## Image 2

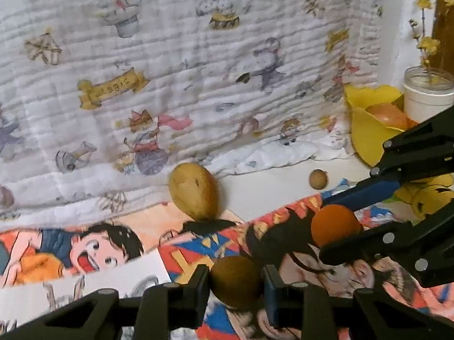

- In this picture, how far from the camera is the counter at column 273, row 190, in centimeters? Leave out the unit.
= 38.9
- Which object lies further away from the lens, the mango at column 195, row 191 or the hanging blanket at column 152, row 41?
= mango
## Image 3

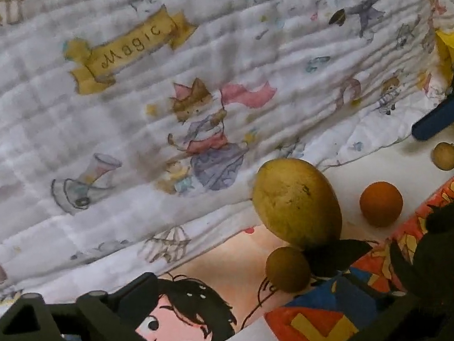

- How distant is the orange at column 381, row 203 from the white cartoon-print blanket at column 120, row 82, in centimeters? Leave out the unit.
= 18.8
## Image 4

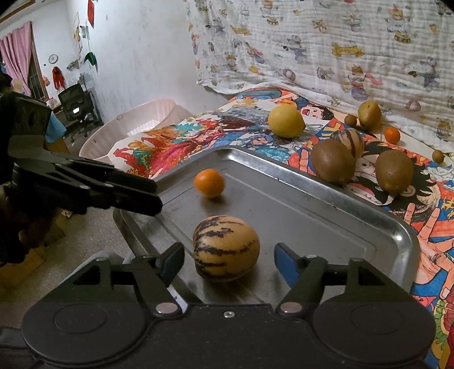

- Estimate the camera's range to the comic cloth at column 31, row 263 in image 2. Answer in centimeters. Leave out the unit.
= 25.3
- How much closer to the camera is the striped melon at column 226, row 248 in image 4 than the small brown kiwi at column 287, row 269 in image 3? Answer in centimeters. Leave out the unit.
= 5.6
